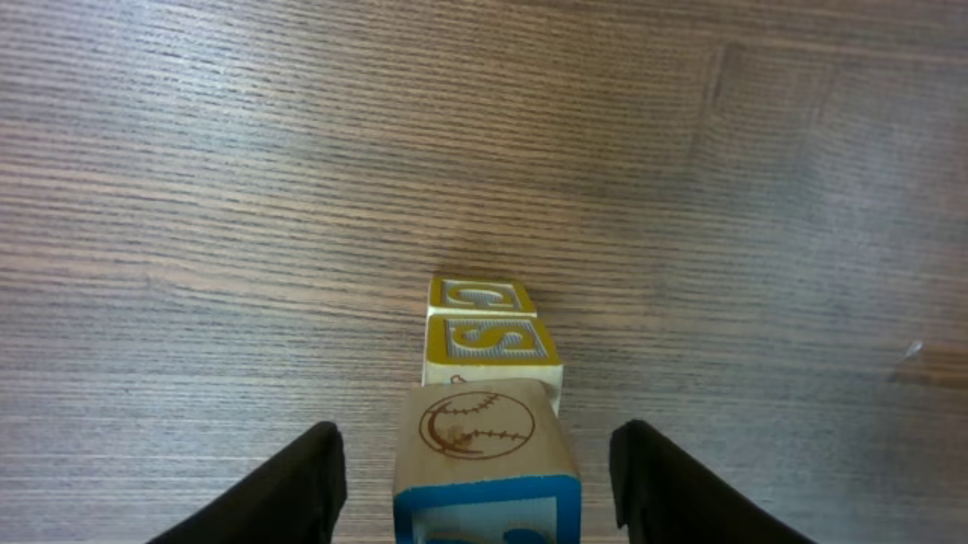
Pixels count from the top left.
How far do the arm's fingertips sit from the pale wooden cube seen at (486,481)? Use a full sentence.
Measured from the fingertips, the pale wooden cube seen at (486,481) is 0.021m away.

If the hand keeps moving straight where it points, how far until the fingertips are level with the pale block seen at (462,295)? Use a full sentence.
Looking down the gripper's axis, the fingertips are behind the pale block seen at (462,295) by 0.056m.

lateral delta fingertips to the pale block seen at (462,295)
Use a full sentence.
Relative to the jaws, the side-to-side position of the pale block seen at (462,295) is 0.006m left.

